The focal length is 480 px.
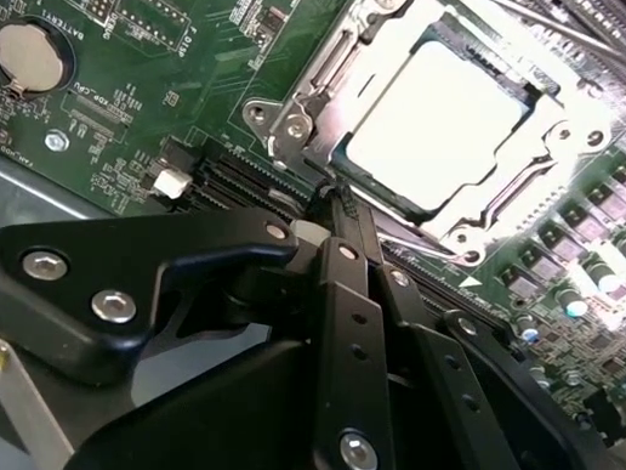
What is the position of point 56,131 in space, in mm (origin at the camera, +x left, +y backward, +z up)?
(87, -162, 35)

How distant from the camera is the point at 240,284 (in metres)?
0.109

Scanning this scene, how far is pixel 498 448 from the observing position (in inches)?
3.04

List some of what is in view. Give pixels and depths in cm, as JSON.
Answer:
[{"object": "motherboard socket", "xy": [283, 115], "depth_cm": 15.3}, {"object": "cpu", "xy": [433, 124], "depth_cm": 15.0}]

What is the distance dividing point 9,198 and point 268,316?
0.109 meters

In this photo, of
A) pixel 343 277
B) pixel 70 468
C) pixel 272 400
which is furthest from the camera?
pixel 343 277

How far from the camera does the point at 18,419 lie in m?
0.071

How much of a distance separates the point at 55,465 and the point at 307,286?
0.063m

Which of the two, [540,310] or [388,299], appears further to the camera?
[540,310]

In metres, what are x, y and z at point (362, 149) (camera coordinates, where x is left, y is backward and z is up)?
(-0.016, -0.154, 0.027)

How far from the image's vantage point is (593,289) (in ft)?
0.614

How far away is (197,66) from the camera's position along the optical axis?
0.494 ft

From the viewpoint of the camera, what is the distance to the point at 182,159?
0.485ft

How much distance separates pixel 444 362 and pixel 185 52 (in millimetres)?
117

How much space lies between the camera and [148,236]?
0.093 m

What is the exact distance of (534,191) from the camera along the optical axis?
0.543 feet

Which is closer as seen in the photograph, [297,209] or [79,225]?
[79,225]
